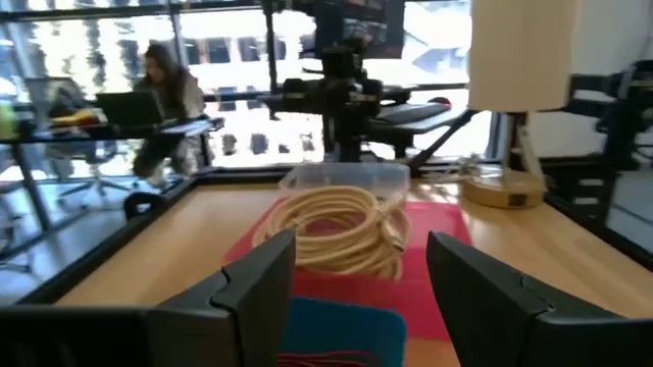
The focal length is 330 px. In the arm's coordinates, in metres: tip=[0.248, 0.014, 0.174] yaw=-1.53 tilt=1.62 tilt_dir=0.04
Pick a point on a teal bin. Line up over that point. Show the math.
Teal bin: pixel (337, 326)
Spot straight below the gripper: below the image
Error right in the image ≈ -0.009 m
Error up in the image ≈ 0.124 m
Image right, in the arm's axes = (cos(yaw), sin(yaw)) = (cos(-1.53), sin(-1.53)) = (0.041, -0.999)
Image up, in the arm's axes = (-sin(yaw), cos(yaw)) = (0.999, 0.041)
Move = error right × image right + error up × image up = -0.009 × (0.041, -0.999) + 0.124 × (0.999, 0.041) = (0.124, 0.014) m
New position = tip + move = (0.248, 0.014) + (0.124, 0.014) = (0.372, 0.028) m
Distance to move = √(0.124² + 0.014²) = 0.125 m
Lined up before the move (within 0.02 m)? 0.125 ≥ 0.02, so no
